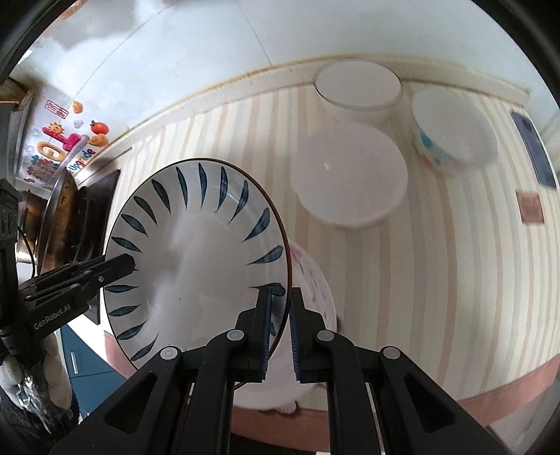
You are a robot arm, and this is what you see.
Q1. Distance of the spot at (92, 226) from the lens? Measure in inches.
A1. About 17.1 in.

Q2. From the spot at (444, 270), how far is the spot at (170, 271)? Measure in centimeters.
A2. About 29.4 cm.

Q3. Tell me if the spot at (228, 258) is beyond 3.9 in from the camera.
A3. Yes.

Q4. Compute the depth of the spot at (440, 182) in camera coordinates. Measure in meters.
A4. About 0.218 m.

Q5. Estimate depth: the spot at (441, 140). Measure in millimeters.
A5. About 171 mm.

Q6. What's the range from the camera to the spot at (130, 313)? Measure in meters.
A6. About 0.151 m.

